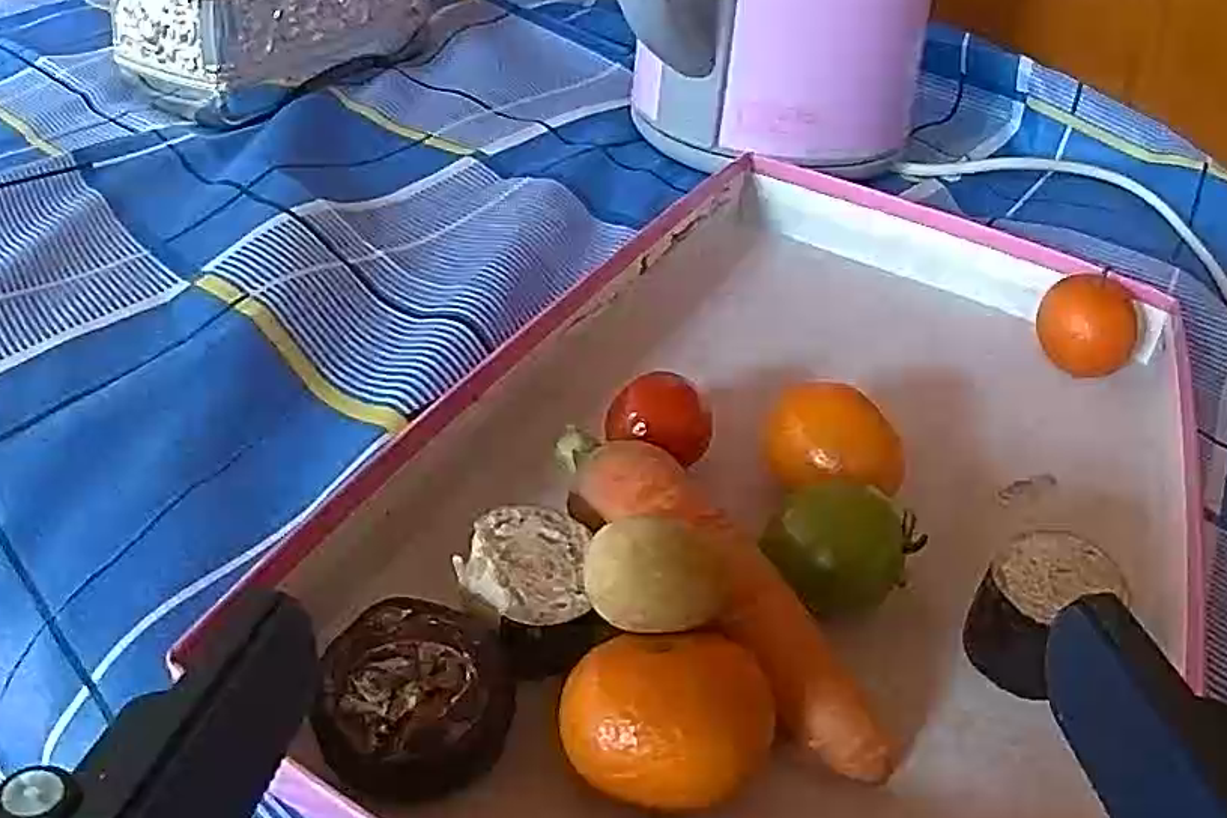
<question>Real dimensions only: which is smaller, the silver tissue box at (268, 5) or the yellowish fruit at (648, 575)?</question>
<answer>the yellowish fruit</answer>
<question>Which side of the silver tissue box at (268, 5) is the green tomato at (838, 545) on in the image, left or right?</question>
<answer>right</answer>
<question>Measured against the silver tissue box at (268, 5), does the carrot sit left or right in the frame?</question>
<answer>right</answer>
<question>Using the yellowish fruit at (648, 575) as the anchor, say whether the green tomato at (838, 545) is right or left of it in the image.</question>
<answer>right</answer>
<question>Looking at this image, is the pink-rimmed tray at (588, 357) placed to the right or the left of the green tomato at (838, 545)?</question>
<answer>left</answer>
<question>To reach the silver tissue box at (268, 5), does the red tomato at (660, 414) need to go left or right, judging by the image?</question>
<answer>left</answer>
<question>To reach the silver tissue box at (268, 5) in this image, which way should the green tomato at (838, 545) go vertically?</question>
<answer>up</answer>
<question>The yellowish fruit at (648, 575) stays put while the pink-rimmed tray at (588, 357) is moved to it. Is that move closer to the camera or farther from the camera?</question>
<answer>closer</answer>
